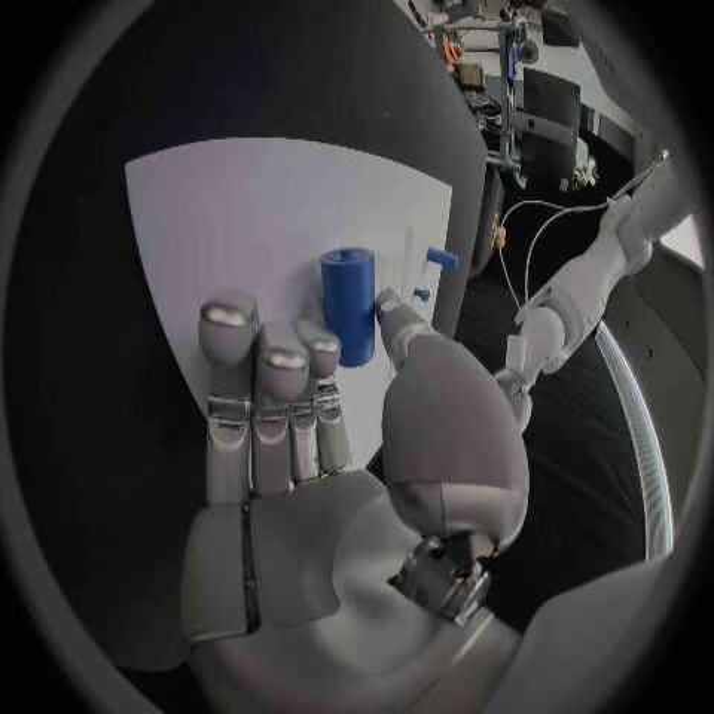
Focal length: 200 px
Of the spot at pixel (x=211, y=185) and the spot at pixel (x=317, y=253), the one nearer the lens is the spot at pixel (x=211, y=185).
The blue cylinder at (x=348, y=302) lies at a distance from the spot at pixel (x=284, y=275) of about 42 millimeters.
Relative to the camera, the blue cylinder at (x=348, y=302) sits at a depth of 126 millimeters.
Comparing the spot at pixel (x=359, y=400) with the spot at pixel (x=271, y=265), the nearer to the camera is the spot at pixel (x=271, y=265).
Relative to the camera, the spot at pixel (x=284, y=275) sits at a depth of 114 millimeters.
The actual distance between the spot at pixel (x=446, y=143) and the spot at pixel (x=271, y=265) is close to 301 millimeters.
